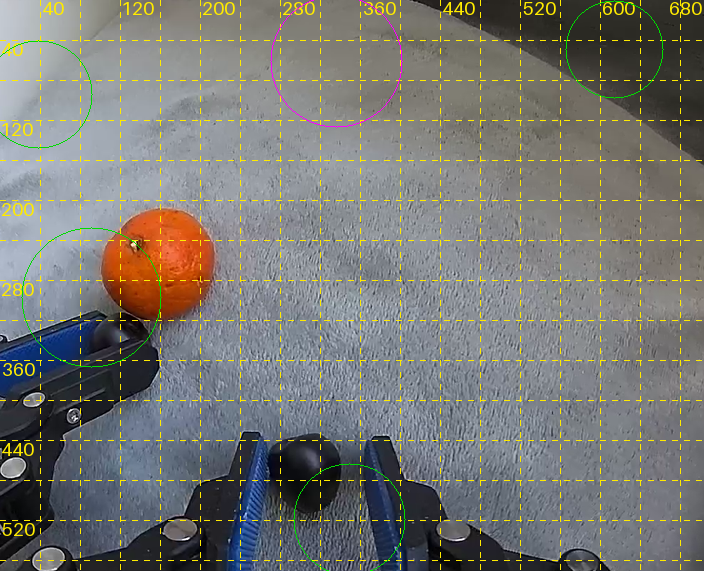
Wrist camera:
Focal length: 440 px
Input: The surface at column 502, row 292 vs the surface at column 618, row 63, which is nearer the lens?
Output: surface at column 502, row 292
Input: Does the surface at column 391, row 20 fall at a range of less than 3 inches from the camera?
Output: no
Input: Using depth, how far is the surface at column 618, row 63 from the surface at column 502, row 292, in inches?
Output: 6.2
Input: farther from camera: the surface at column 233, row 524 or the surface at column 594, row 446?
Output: surface at column 594, row 446
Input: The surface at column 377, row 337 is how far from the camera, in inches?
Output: 5.4
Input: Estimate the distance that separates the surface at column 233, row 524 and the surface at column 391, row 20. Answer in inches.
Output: 8.8
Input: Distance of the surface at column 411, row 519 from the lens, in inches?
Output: 3.1
